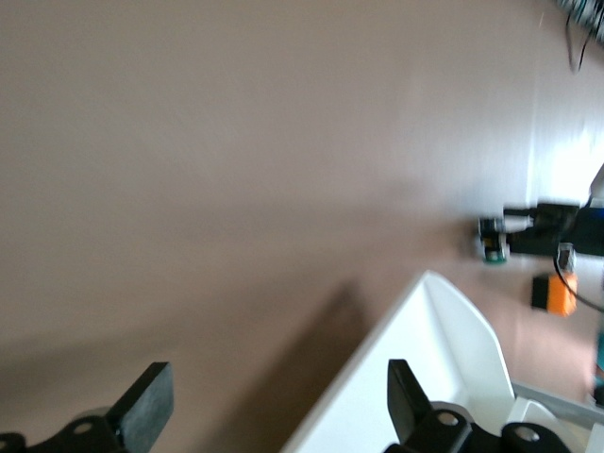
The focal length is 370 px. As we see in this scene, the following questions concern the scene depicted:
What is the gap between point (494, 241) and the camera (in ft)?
1.93

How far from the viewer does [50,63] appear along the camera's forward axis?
0.21 meters

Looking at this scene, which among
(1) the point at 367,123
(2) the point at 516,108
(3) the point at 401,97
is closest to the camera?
(1) the point at 367,123

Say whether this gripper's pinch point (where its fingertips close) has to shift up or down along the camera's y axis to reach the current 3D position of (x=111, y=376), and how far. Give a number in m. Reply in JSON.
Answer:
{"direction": "down", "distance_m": 0.041}

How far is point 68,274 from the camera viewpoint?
0.767ft

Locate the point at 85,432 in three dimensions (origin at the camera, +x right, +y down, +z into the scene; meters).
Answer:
(-0.061, 0.057, 0.102)

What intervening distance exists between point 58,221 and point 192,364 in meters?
0.15

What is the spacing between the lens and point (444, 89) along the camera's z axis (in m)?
0.49

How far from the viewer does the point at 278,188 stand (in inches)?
13.17

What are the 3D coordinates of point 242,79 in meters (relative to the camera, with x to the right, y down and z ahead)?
(-0.051, -0.123, 0.297)

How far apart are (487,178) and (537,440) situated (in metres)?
0.59

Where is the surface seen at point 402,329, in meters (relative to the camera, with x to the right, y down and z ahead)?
(0.096, 0.098, 0.360)

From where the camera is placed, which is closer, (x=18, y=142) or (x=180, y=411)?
(x=18, y=142)

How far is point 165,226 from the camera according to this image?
0.889 feet

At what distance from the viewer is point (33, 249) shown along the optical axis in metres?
0.22

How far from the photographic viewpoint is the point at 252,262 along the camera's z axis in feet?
1.07

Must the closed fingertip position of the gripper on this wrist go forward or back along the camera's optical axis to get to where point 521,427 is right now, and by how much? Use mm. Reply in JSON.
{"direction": "back", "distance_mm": 69}

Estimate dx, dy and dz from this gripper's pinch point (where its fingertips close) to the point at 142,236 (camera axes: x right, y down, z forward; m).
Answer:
(-0.106, -0.058, 0.097)

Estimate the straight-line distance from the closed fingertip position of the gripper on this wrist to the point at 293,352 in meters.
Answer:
0.21

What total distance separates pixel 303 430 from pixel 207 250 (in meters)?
0.16

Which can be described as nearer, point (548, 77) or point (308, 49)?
point (308, 49)

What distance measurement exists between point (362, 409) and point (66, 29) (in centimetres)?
36.1

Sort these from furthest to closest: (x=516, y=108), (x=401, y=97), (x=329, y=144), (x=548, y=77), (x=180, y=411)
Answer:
(x=548, y=77) > (x=516, y=108) > (x=401, y=97) > (x=329, y=144) > (x=180, y=411)

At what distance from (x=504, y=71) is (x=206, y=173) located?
22.18 inches

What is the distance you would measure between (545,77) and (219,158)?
74.1cm

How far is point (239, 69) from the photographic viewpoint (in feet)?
0.97

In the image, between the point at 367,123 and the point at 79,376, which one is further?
the point at 367,123
